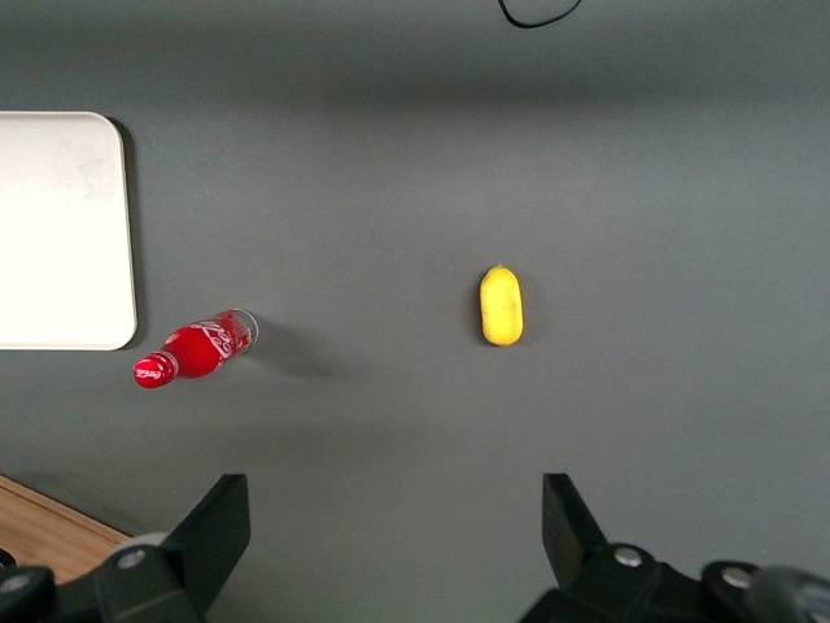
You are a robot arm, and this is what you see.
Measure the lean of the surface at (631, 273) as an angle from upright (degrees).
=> 90
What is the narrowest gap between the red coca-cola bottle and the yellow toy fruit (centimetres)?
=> 25.4
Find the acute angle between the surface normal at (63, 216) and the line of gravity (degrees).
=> 0
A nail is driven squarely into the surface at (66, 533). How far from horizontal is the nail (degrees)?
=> 13
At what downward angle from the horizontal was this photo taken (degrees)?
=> 82
